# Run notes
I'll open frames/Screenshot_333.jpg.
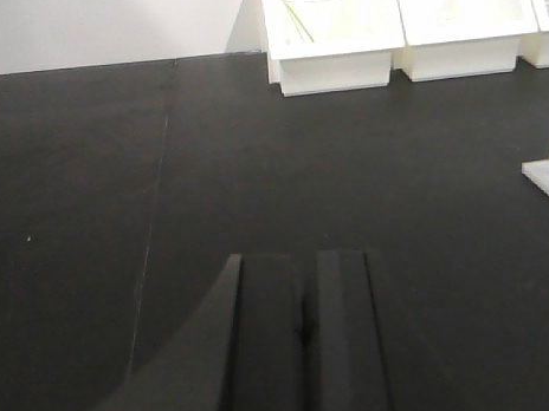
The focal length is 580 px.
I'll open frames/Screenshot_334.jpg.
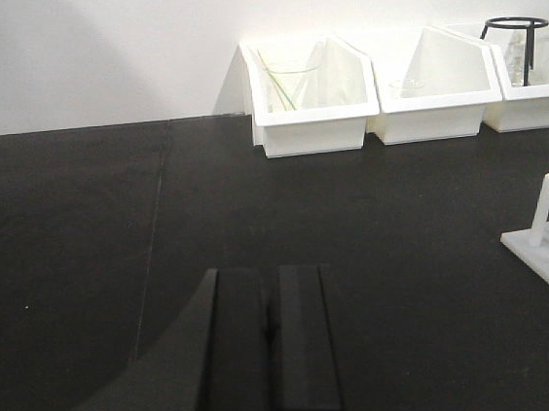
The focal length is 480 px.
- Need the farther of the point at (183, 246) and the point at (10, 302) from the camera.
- The point at (183, 246).
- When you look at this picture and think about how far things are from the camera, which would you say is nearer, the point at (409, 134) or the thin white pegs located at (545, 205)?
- The thin white pegs located at (545, 205).
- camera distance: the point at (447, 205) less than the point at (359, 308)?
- No.
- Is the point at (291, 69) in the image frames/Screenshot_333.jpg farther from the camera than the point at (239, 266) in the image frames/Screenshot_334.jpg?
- Yes.
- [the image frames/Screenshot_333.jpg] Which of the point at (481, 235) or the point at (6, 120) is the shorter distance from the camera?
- The point at (481, 235).
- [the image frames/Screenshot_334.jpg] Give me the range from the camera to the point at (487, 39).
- Around 707 millimeters.
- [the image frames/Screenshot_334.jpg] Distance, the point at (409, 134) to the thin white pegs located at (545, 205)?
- Around 264 millimeters.
